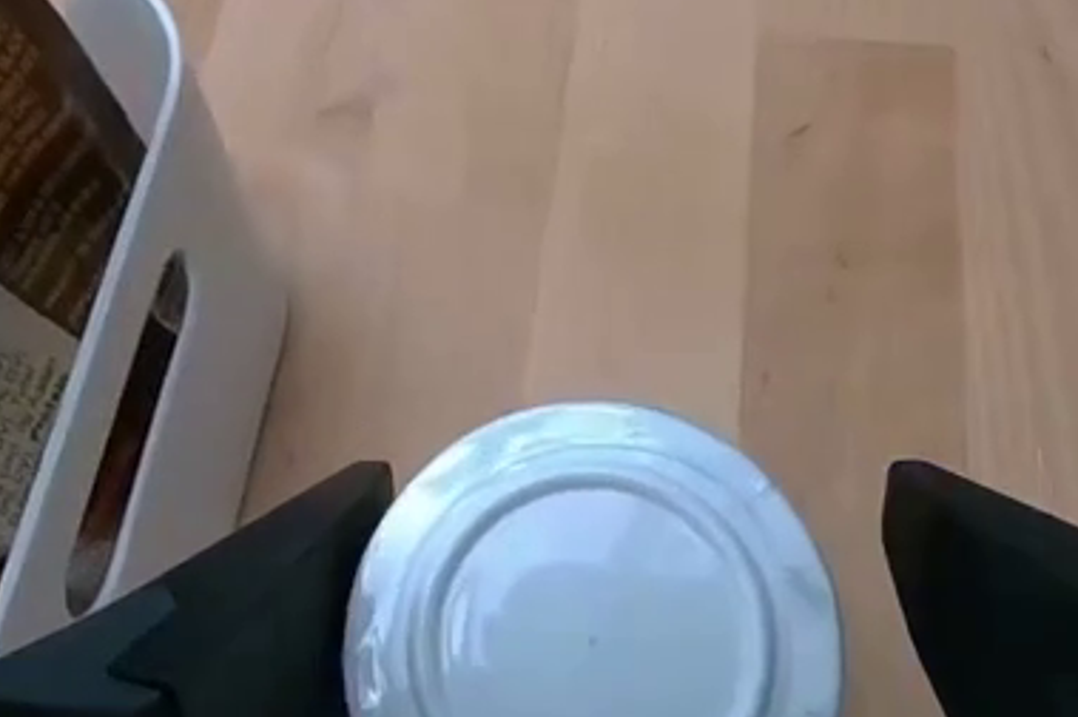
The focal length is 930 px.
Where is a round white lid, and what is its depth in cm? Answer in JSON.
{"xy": [590, 655], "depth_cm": 8.0}
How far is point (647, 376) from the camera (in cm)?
20.0
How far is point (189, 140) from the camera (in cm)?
14.3
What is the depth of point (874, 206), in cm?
21.3
